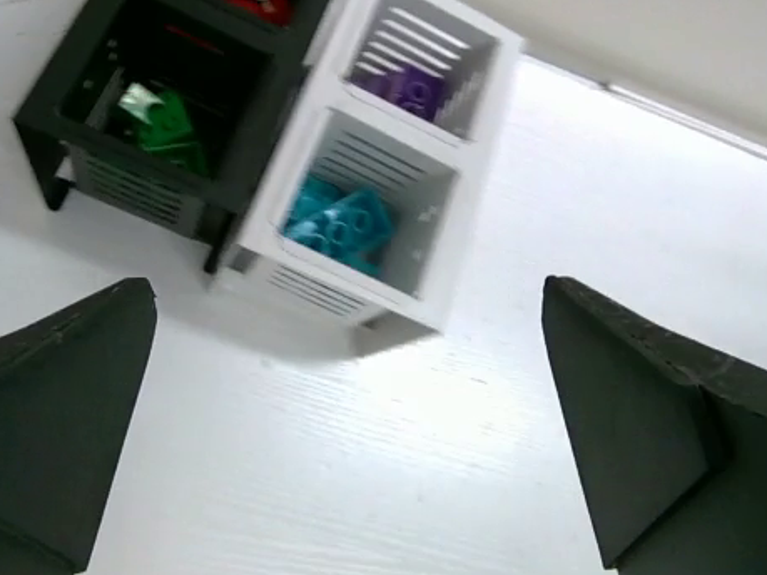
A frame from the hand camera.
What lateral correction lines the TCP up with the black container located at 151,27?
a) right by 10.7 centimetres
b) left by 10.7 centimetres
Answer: b) left by 10.7 centimetres
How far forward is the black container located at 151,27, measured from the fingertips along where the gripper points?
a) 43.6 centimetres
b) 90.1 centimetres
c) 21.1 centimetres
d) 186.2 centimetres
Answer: c) 21.1 centimetres
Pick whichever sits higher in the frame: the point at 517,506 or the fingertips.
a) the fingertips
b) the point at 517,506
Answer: a) the fingertips
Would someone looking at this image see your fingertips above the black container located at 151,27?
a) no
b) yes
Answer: a) no
